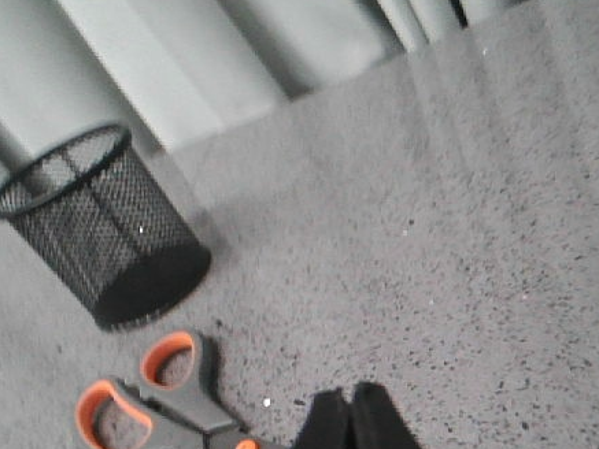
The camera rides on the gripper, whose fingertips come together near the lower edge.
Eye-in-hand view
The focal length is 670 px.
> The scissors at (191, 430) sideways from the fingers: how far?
Roughly 0.069 m left.
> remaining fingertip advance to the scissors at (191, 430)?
The scissors at (191, 430) are 0.151 m ahead.
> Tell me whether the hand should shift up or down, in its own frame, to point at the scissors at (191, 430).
Move down.
